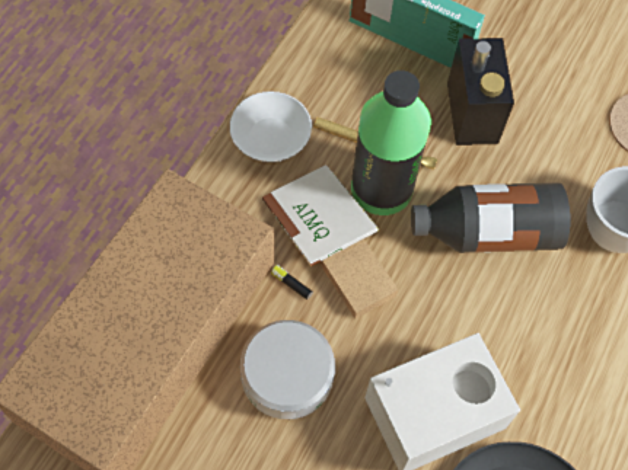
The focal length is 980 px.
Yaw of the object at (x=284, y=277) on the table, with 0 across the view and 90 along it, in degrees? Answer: 38
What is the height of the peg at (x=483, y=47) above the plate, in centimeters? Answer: 3.3
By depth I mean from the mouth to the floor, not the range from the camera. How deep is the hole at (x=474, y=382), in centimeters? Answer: 2.5
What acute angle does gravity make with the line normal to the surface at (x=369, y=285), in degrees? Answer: 0
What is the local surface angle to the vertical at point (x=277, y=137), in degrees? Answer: 90
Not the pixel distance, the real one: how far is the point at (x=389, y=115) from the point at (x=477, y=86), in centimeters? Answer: 15.2
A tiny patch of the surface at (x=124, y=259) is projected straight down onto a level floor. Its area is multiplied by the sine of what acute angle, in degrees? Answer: 90
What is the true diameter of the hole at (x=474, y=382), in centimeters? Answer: 3.7
